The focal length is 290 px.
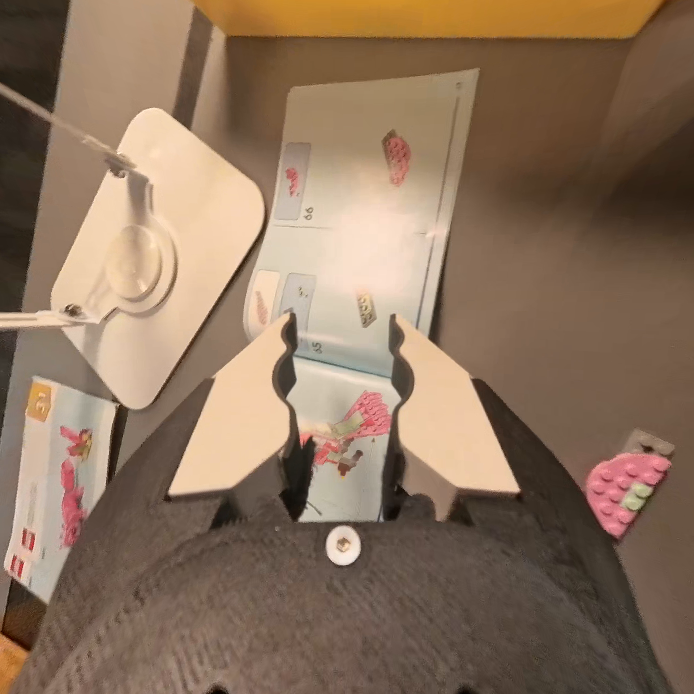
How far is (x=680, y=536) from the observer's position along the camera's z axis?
0.15 m

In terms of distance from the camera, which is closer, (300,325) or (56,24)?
(300,325)

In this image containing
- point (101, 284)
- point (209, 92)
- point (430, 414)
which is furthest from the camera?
point (101, 284)

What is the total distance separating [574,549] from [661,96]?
0.22 m

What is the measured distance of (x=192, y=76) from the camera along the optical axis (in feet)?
0.77

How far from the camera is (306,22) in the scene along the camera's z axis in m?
0.19

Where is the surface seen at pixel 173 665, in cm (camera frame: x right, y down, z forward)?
(-2.3, 4.2, 3.8)

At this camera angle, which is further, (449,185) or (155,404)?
(155,404)

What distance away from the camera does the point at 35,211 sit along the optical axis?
4.741 ft

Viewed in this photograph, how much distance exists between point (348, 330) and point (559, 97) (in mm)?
172

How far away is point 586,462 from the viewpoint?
0.16 m

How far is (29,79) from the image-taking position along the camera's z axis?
1.33 meters

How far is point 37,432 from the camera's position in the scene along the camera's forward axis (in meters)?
0.31

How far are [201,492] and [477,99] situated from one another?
0.767 feet

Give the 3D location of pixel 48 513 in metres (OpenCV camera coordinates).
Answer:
(-0.312, 0.174, 0.304)

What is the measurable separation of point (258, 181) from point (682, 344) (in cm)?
27.6

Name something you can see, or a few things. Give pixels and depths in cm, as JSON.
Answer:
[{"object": "bin", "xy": [300, 17], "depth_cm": 18.5}, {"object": "open booklet", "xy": [360, 225], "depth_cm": 19.3}]

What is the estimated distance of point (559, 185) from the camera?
0.528 feet
